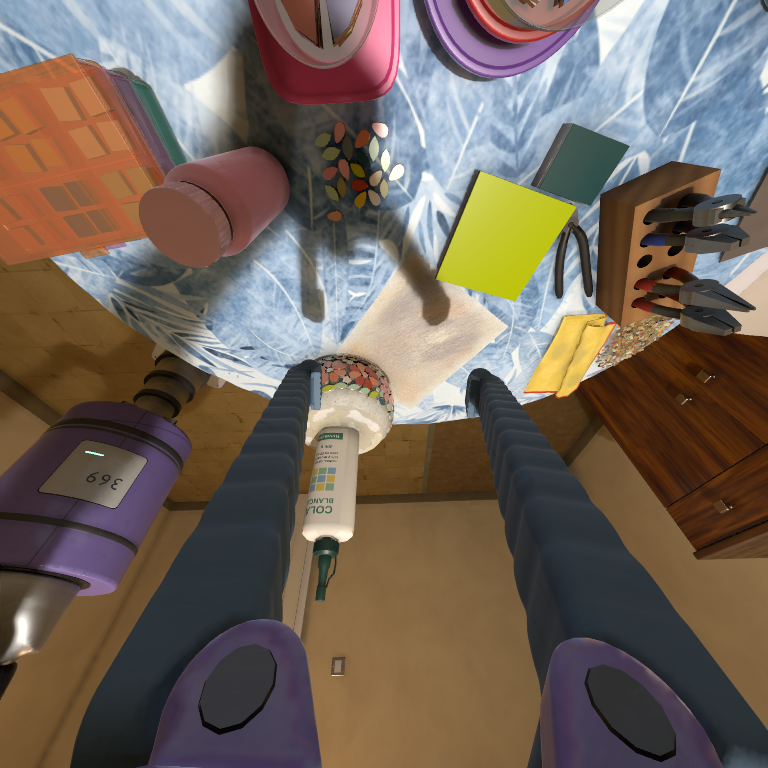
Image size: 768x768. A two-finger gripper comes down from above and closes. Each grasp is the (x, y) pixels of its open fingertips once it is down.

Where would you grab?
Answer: [[161, 161], [239, 261]]

